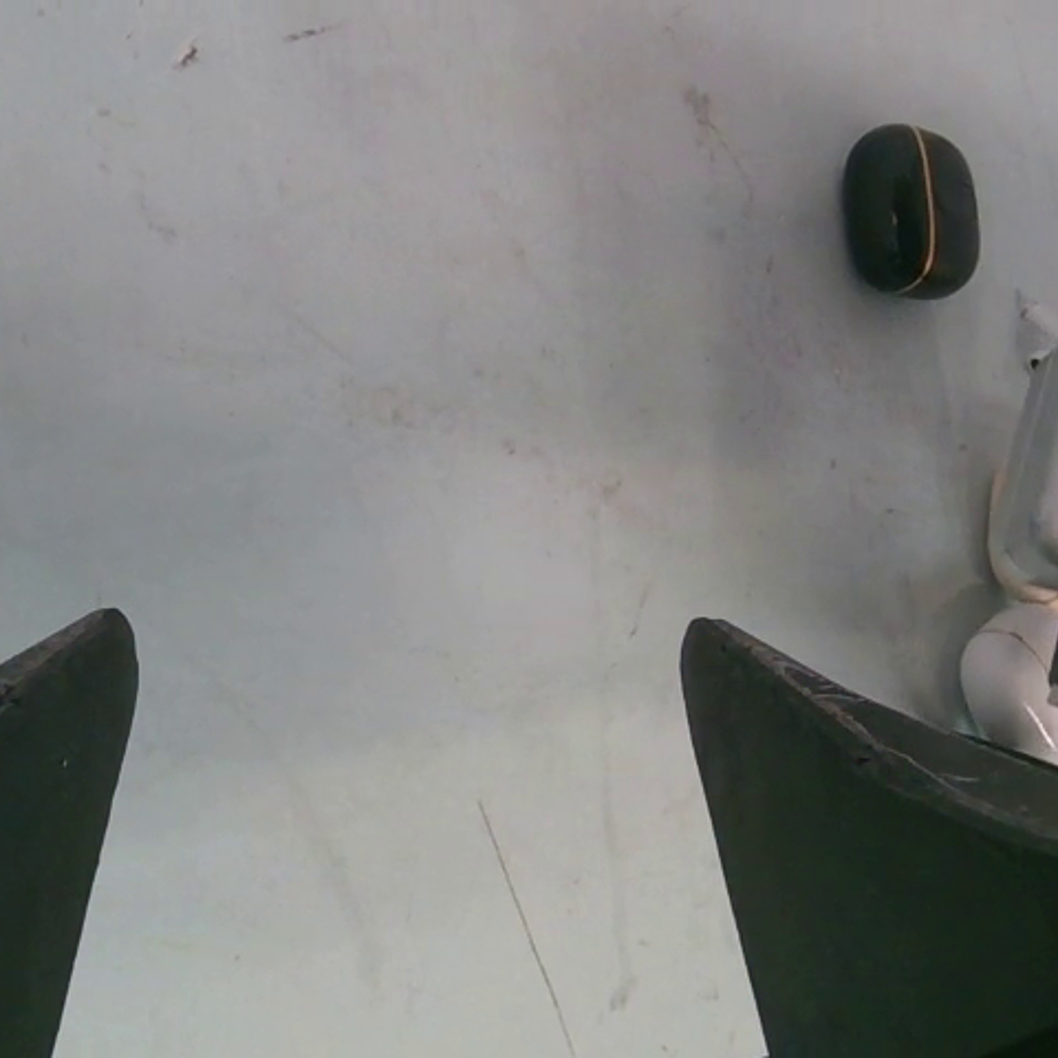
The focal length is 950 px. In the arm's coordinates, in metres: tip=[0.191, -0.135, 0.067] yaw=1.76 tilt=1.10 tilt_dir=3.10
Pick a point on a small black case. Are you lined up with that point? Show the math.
Small black case: at (913, 219)
Where the gripper would land if lowered straight down: (286, 656)
Error right in the image: about 0.184 m
Error up in the image: about 0.131 m
Image right, in the arm's axes = (cos(yaw), sin(yaw)) = (cos(1.76), sin(1.76)) = (-0.188, 0.982)
Image up, in the arm's axes = (-sin(yaw), cos(yaw)) = (-0.982, -0.188)
Move = error right * image right + error up * image up = 0.184 * (-0.188, 0.982) + 0.131 * (-0.982, -0.188) = (-0.163, 0.156) m
New position = tip + move = (0.191, -0.135) + (-0.163, 0.156) = (0.028, 0.021) m
Length of the move = sqrt((-0.163)^2 + 0.156^2) = 0.226 m
Lined up (within 0.02 m)? 0.226 >= 0.02, so no
